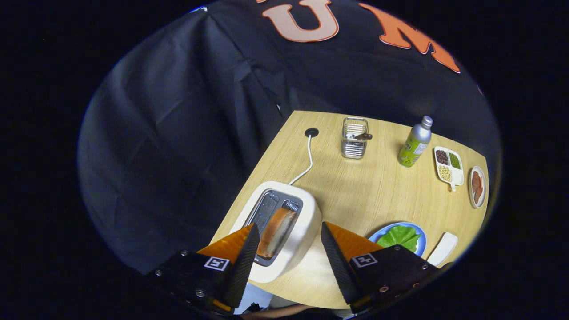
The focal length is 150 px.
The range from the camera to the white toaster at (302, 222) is 216 millimeters.
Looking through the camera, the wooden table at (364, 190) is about 367 millimeters away.
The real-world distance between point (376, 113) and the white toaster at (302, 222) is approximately 657 millimeters.
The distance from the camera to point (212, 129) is 675 millimeters.
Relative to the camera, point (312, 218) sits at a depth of 223 millimeters.
